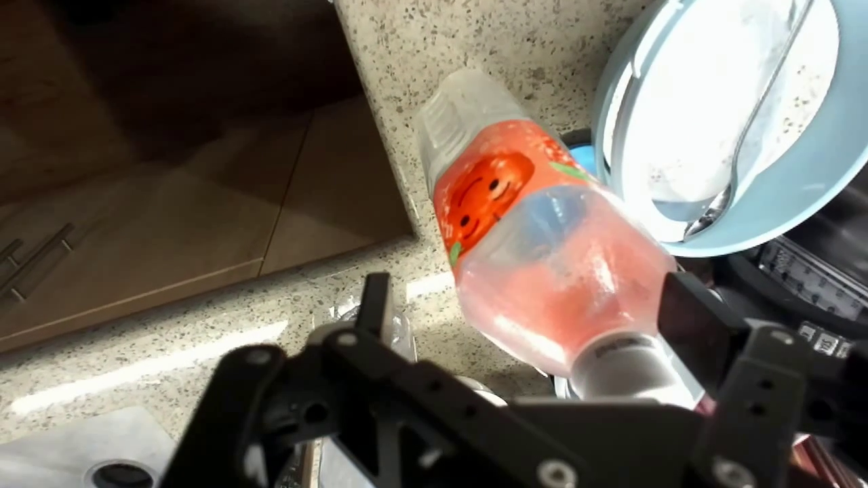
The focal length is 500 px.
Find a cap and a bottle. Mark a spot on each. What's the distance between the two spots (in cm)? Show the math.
Cap: pixel (622, 367), depth ~ 16.8 cm
Bottle: pixel (561, 266), depth ~ 18.8 cm
Difference across the image ~ 3.7 cm
Depth difference = 18.8 - 16.8 = 2.0 cm
Total distance = sqrt(difference across the image**2 + depth difference**2) = sqrt(3.7**2 + 2.0**2) = 4.2 cm
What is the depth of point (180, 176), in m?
0.972
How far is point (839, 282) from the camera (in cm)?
36.8
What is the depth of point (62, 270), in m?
0.714
